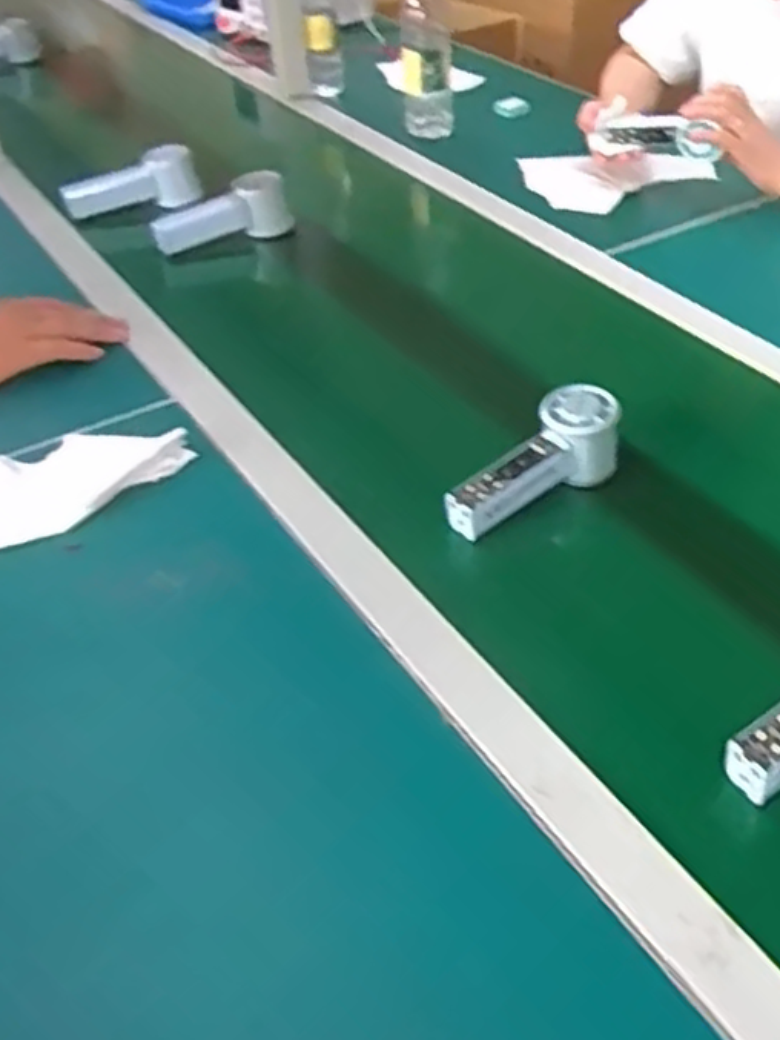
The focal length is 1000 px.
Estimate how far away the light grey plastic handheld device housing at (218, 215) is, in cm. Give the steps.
Opposite edges: (150, 228), (286, 200)
Actual size ≈ 15.3 cm
Apparent size = √((286 − 150)² + (228 − 200)²) = 139 px
Depth = focal length × actual size / apparent size = 1000 × 15.3 / 139 = 110.1 cm
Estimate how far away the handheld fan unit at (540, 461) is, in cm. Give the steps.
Opposite edges: (443, 498), (621, 418)
Actual size ≈ 14.4 cm
Apparent size = √((621 − 443)² + (498 − 418)²) = 195 px
Depth = focal length × actual size / apparent size = 1000 × 14.4 / 195 = 73.8 cm
